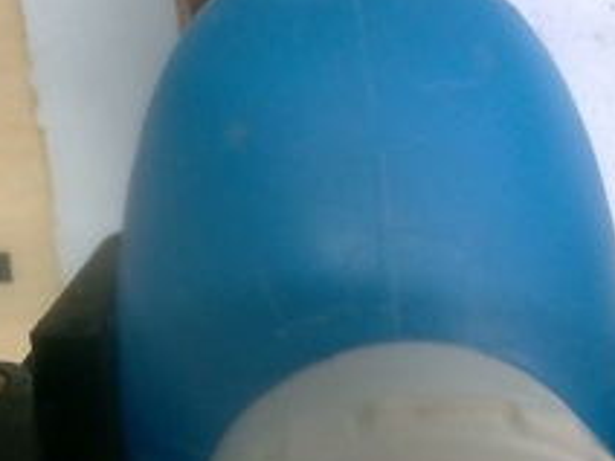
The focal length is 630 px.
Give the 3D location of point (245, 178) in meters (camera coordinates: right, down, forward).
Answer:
(-0.007, -0.006, 0.071)

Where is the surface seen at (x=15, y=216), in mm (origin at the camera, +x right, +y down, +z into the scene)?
(-198, -10, 419)

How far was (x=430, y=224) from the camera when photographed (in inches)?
2.69

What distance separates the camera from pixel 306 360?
6.6 centimetres

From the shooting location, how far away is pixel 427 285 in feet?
0.219

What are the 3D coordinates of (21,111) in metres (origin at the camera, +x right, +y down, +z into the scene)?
(-0.186, -0.077, 0.403)

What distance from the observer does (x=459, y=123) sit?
72 mm

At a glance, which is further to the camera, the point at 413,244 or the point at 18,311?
the point at 18,311

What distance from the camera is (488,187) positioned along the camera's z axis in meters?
0.071

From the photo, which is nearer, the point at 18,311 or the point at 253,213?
the point at 253,213

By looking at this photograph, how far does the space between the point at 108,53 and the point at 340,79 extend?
352 millimetres

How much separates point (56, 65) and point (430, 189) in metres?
0.377

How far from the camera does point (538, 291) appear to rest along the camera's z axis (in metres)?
0.070

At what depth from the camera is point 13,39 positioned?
1.289 feet

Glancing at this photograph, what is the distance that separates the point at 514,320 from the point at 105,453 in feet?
0.170

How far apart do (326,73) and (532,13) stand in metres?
0.349

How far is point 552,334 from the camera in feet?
0.229

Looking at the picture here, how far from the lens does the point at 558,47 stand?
38.2 centimetres

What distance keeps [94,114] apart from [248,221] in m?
0.359
